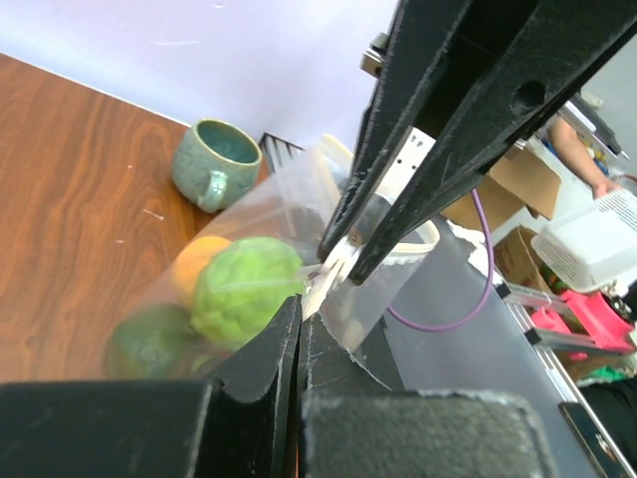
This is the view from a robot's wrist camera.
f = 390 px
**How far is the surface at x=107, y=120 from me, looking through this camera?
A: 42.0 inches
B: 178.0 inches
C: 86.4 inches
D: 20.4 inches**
D: 20.4 inches

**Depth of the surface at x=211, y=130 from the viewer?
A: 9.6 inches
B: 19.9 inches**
B: 19.9 inches

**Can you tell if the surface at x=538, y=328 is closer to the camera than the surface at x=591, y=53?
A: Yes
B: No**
B: No

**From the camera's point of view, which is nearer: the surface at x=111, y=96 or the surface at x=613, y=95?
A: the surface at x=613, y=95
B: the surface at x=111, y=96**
B: the surface at x=111, y=96

